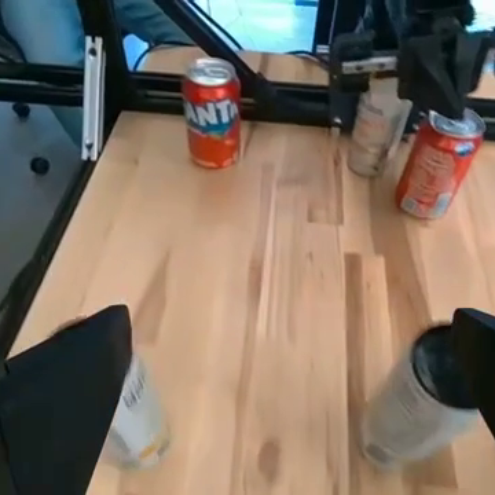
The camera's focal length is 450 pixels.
40 mm: is the red can seen at (211,84) wider than that? True or false?
True.
Which one is closer up, the red can seen at (211,84) or the tall can seen at (421,411)?
The tall can.
Length of the red can seen at (211,84) (longest side)?
127 mm.
